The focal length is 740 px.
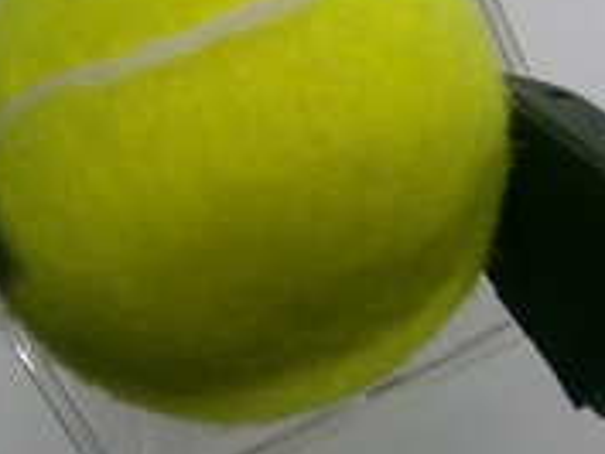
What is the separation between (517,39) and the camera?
202 mm

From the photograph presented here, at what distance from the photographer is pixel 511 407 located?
0.771 ft

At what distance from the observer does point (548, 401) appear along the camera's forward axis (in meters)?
0.237

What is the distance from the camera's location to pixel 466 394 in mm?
231

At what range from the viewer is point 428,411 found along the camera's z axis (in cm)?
23.1

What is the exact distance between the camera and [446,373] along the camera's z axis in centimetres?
22.8

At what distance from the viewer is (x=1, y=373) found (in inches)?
8.03

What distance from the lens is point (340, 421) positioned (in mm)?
227
